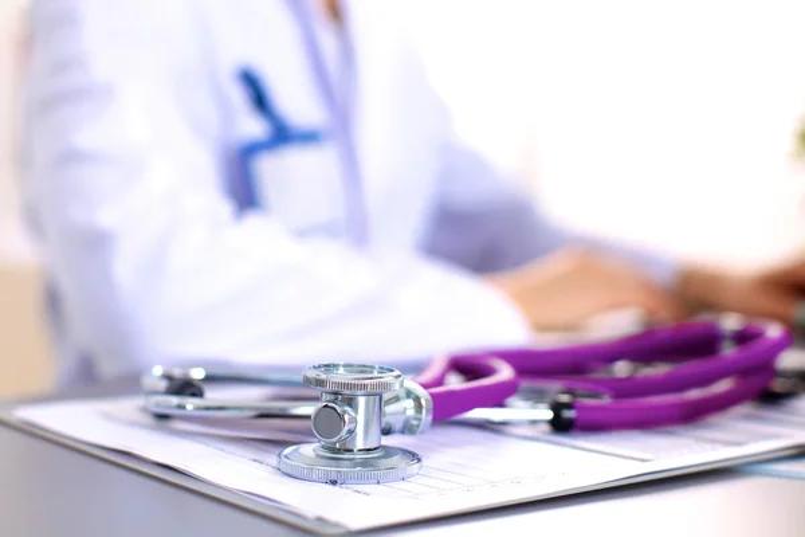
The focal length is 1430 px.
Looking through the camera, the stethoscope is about 545 mm away.
